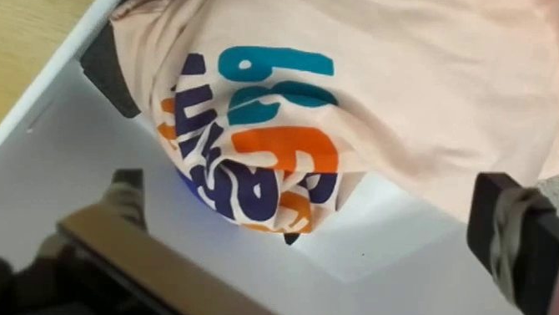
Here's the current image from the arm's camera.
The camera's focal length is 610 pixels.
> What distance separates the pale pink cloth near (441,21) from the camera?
24.7 cm
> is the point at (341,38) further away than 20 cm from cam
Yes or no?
yes
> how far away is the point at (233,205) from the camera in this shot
29.2 cm
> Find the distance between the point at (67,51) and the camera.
20.3 cm
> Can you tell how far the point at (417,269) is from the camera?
44.6 cm
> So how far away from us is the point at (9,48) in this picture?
39.0 cm
